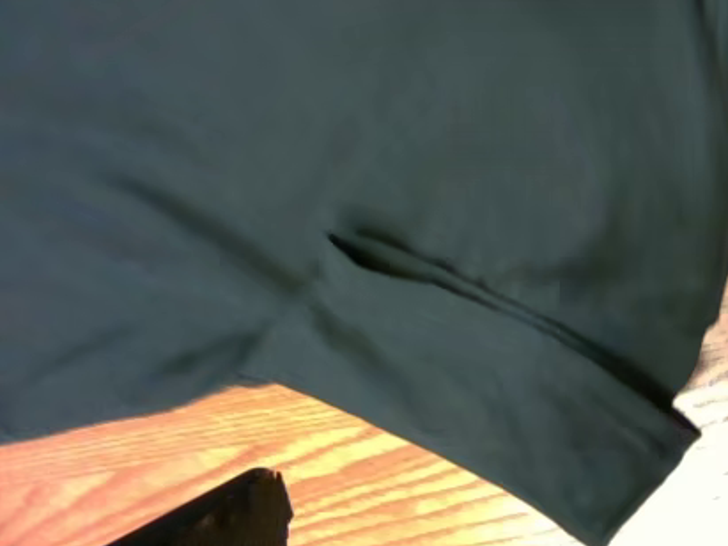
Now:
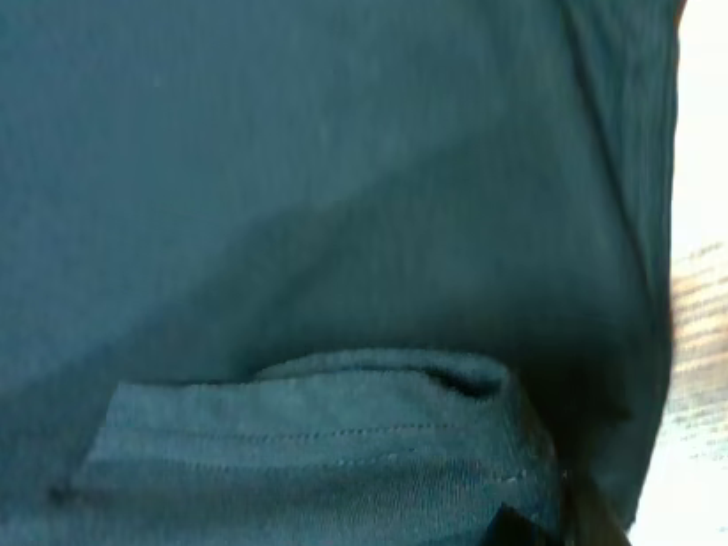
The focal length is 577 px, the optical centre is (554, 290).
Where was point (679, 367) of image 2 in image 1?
hidden
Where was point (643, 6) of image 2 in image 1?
out of view
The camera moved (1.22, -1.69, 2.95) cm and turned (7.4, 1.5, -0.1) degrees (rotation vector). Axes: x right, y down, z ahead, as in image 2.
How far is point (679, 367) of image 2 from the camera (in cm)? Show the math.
In image 1: hidden, so can't triangulate
Depth by eye ≈ 16.4 cm
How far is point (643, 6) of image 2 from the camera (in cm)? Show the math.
In image 1: out of view, so can't triangulate
Depth by eye ≈ 14.8 cm
